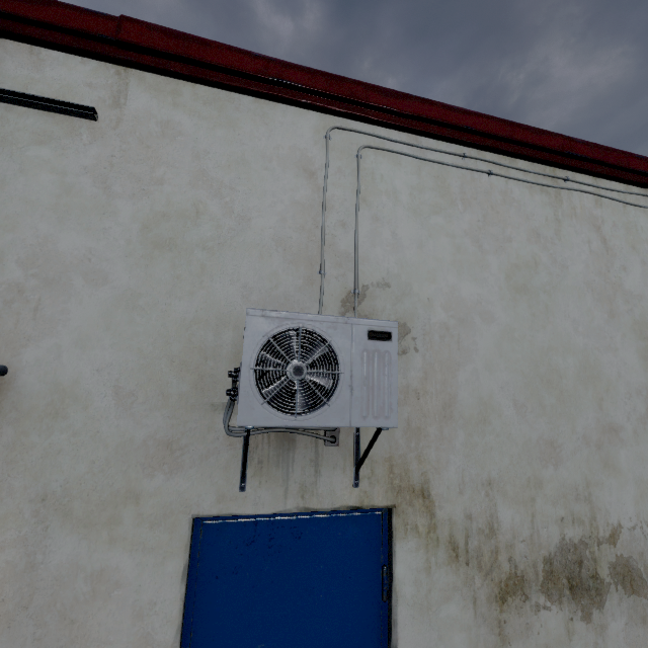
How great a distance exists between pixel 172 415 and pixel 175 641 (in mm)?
1071

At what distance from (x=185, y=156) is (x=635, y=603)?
4217 millimetres

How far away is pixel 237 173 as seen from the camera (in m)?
2.08

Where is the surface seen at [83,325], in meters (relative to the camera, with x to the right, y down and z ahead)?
(-1.28, 0.01, 1.72)

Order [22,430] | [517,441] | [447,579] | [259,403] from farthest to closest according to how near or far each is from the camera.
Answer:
[517,441]
[447,579]
[22,430]
[259,403]

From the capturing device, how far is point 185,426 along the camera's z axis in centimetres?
175

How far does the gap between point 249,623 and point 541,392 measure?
7.66ft

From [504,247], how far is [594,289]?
88 cm

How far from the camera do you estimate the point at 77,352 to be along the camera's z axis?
1.69 m

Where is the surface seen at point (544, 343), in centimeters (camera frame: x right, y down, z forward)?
(165, 15, 242)

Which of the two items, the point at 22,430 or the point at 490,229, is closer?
the point at 22,430

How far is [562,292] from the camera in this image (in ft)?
8.37

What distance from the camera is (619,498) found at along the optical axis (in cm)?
234

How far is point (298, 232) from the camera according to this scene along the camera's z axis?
83.0 inches

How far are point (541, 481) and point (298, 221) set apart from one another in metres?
2.41

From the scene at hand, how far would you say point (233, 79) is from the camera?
2127mm

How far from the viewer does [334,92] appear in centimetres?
226

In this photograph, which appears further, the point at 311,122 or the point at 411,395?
the point at 311,122

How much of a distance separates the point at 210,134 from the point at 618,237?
3.39 m

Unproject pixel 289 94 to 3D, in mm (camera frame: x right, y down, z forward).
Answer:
(-238, -1562, 2207)

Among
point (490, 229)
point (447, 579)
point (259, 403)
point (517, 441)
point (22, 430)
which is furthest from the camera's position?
point (490, 229)

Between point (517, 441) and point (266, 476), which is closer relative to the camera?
point (266, 476)

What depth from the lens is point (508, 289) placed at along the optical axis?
243cm
